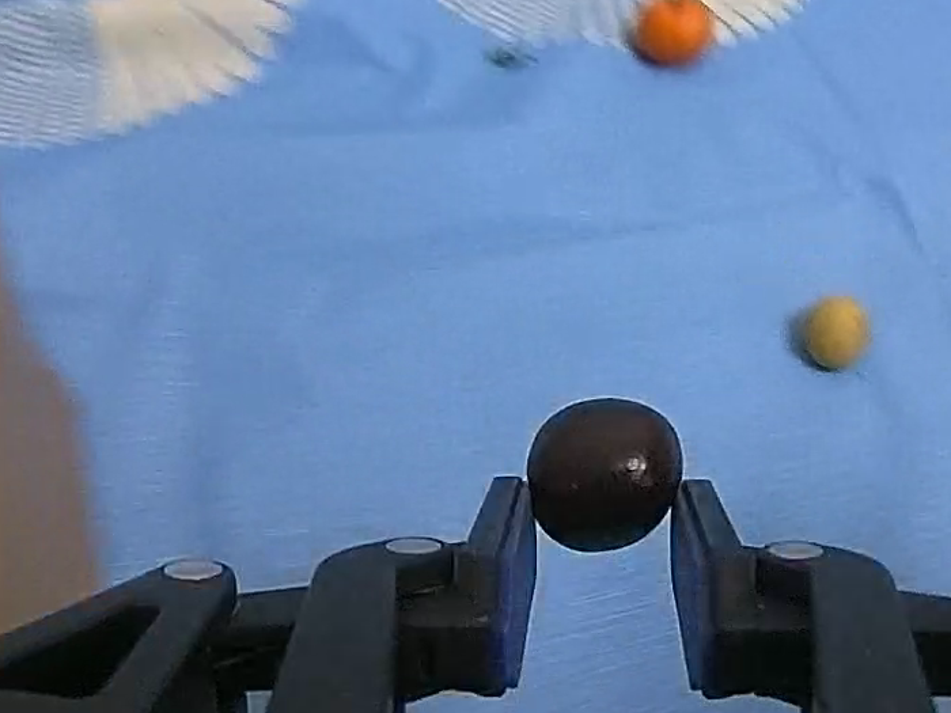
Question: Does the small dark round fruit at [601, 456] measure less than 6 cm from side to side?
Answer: Yes.

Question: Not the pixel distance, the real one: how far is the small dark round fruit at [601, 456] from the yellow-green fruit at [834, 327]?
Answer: Approximately 24.9 cm.

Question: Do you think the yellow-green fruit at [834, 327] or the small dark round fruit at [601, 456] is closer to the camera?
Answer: The small dark round fruit.

